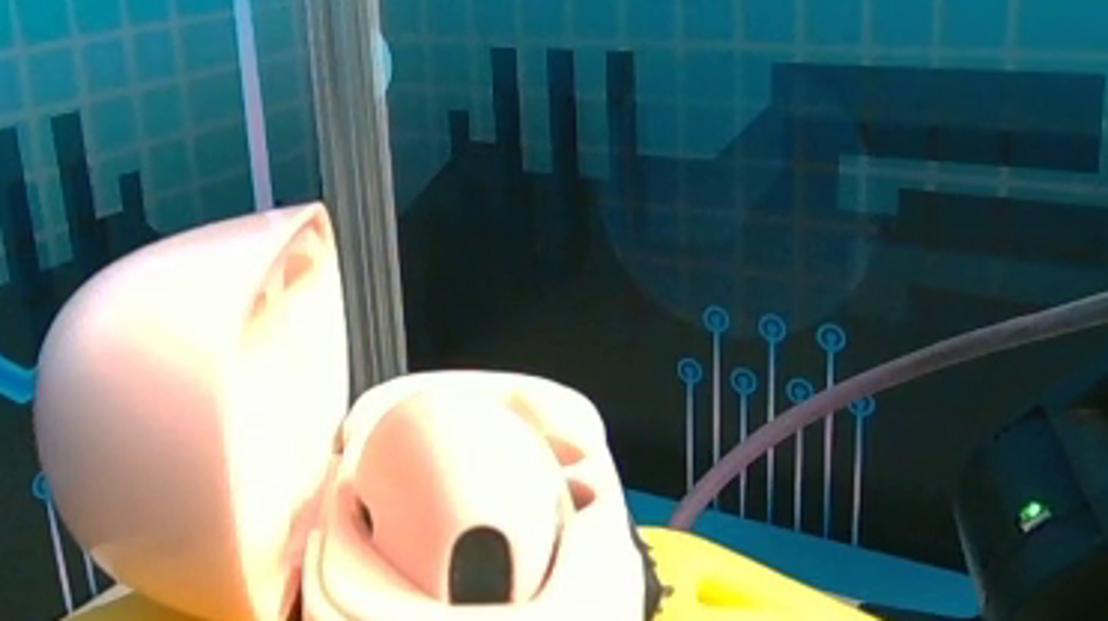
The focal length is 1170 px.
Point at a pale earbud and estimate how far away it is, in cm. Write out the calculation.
Location: (461, 485)
Edge pixels: (356, 495), (565, 495)
Size in pixels = 565 - 356 = 209 px
Physical size: about 1.3 cm
Distance = focal length * physical size / size in pixels = 1170 * 1.3 / 209 = 7.3 cm
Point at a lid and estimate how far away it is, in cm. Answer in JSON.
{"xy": [195, 371], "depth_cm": 6.7}
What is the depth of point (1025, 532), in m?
0.24
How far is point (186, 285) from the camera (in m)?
0.07
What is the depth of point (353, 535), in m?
0.07
